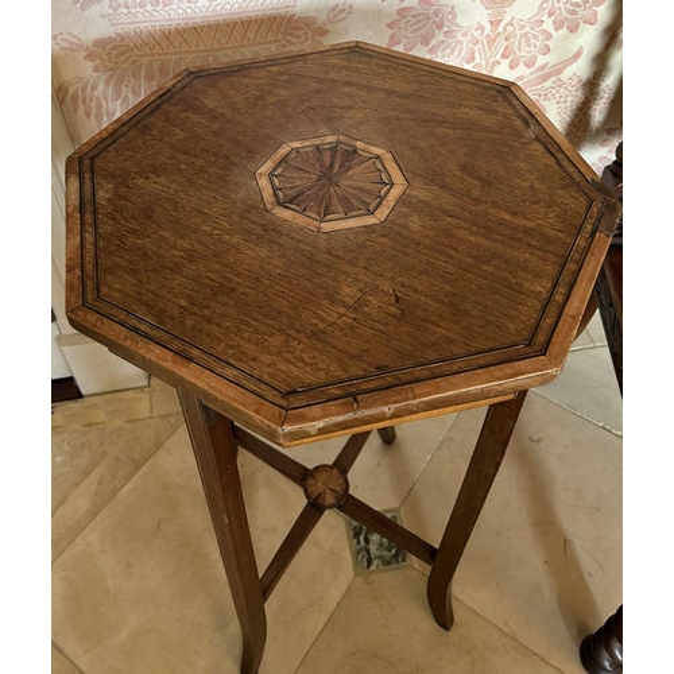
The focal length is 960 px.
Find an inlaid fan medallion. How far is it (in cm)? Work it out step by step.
Pixel: (330, 182)
Edges: (258, 181), (406, 184)
Apparent size = √((406 − 258)² + (184 − 181)²) = 148 px
True size ≈ 12.0 cm
Distance from the camera = focal length × true size / apparent size = 960 × 12.0 / 148 = 77.8 cm
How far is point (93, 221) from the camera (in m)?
0.74
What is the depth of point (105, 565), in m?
1.12
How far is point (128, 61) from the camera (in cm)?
98.6
